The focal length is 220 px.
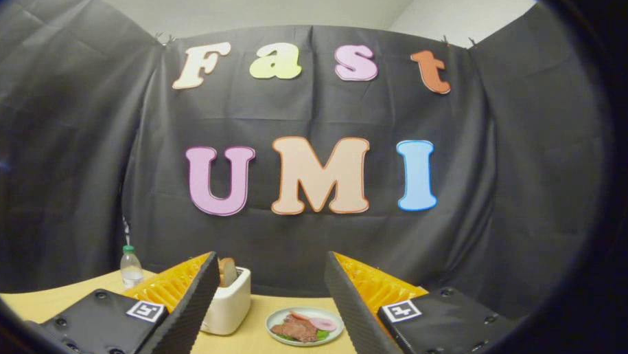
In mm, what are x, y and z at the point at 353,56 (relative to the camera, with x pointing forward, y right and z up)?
(870, 202, 616)

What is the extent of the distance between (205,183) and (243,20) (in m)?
1.771

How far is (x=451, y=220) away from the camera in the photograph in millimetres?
778

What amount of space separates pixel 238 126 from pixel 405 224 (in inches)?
30.59

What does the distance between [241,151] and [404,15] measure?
207.6cm

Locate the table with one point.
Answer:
[248,343]

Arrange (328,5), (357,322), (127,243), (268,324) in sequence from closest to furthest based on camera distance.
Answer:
1. (357,322)
2. (268,324)
3. (127,243)
4. (328,5)

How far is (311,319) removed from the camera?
19.81 inches

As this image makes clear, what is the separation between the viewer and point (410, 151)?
2.678 ft

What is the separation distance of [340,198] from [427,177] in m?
0.360

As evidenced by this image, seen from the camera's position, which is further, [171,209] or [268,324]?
[171,209]

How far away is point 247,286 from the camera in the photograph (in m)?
0.516

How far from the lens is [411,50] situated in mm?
873

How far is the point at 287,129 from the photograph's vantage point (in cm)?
82.9

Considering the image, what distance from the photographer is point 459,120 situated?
831mm

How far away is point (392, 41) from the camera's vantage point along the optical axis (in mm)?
879

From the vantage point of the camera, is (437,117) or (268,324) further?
(437,117)

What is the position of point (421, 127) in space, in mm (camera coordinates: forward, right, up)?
(829, 449, 222)
